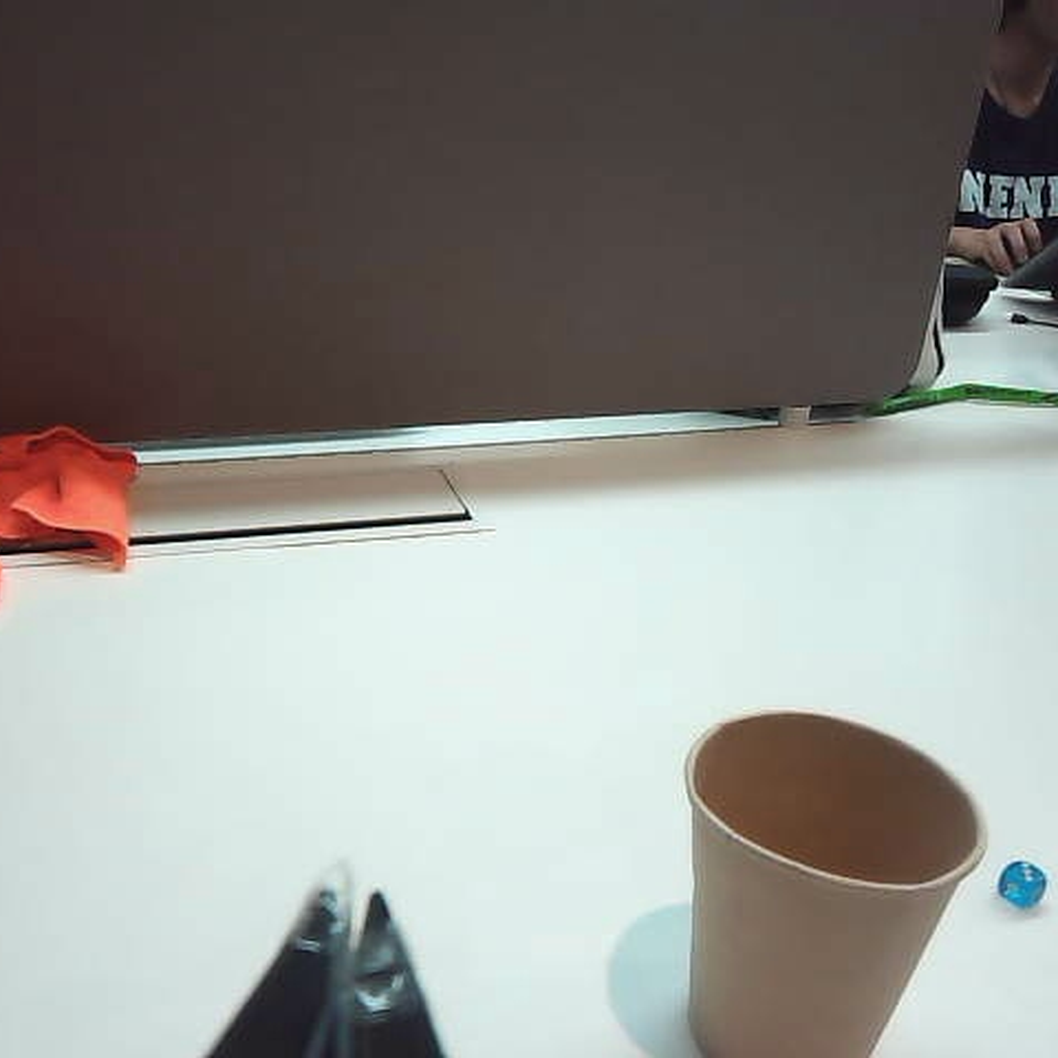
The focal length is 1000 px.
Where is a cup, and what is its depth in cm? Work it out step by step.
Location: (823, 893)
Opposite edges: (693, 884), (959, 884)
Apparent size = 959 − 693 = 266 px
Actual size ≈ 6.8 cm
Distance = focal length × actual size ÷ apparent size = 1000 × 6.8 ÷ 266 = 25.6 cm
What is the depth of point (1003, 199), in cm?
186.0
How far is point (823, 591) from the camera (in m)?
0.581
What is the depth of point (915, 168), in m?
0.766
